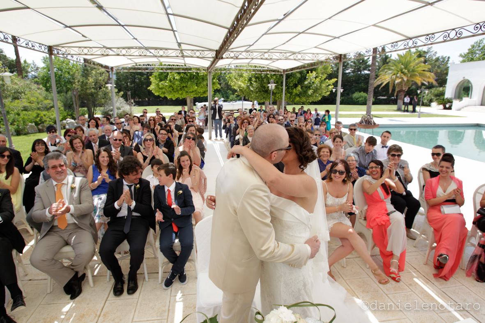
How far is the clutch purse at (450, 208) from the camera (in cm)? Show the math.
Endpoints: (440, 209), (460, 208)
Physical size ≈ 26.9 cm
Size in the image = √((460 - 440)² + (209 - 208)²) = 20 px
Focal length ≈ 270 px
Depth = focal length × physical size / size in the image = 270 × 26.9 / 20 = 363.1 cm
